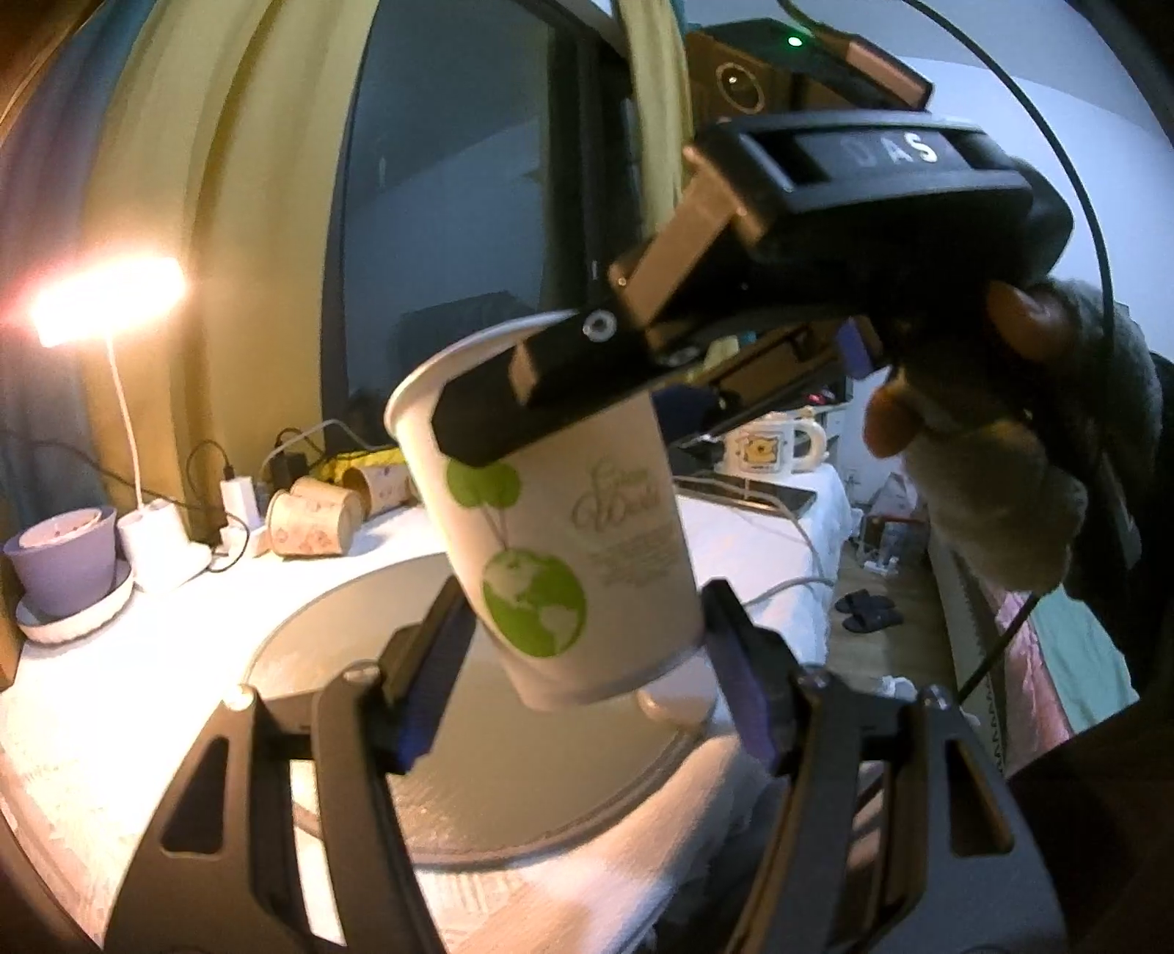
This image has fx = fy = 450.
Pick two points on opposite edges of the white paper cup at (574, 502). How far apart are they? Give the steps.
Actual size ≈ 5.4 cm
Edges: (451, 561), (666, 459)
Apparent size = sqrt((666 - 451)^2 + (561 - 459)^2) = 238 px
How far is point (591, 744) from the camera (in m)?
0.19
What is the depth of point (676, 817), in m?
0.14
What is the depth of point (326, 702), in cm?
6.2
